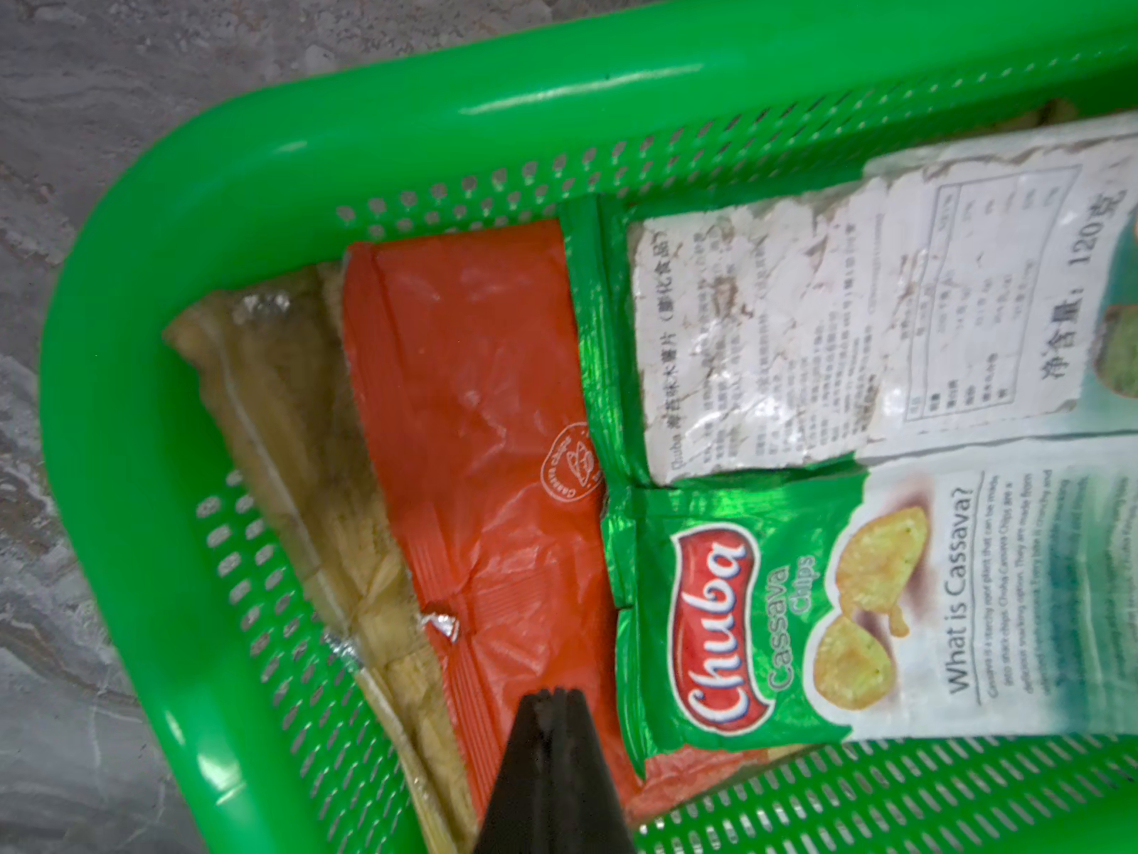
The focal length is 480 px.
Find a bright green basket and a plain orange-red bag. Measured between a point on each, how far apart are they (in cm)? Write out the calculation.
Bright green basket: pixel (646, 102), depth ≈ 10.6 cm
Plain orange-red bag: pixel (461, 333), depth ≈ 13.1 cm
Offset across the image ≈ 6.3 cm
Depth offset = 13.1 − 10.6 = 2.5 cm
Total distance = √(offset across the image² + depth offset²) = √(6.3² + 2.5²) = 6.8 cm
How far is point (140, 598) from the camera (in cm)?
10.2
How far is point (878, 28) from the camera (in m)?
0.104
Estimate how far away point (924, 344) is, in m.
0.145
